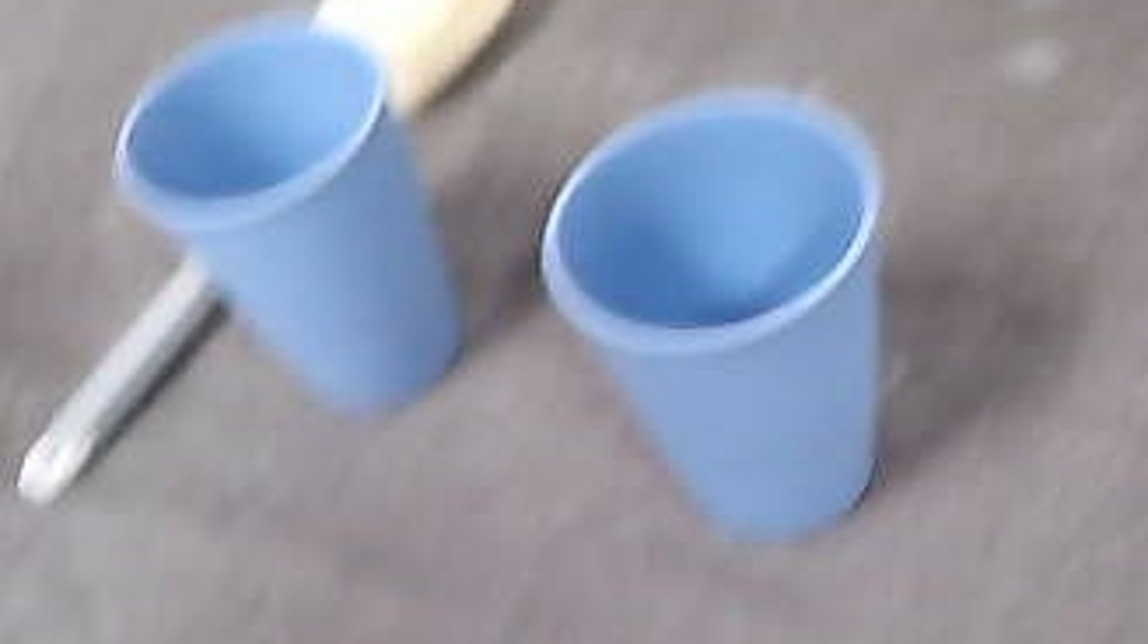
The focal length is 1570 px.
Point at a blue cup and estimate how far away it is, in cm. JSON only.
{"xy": [708, 250], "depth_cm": 44.0}
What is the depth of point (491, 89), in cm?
60.3
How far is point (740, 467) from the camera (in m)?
0.420
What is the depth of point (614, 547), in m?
0.472
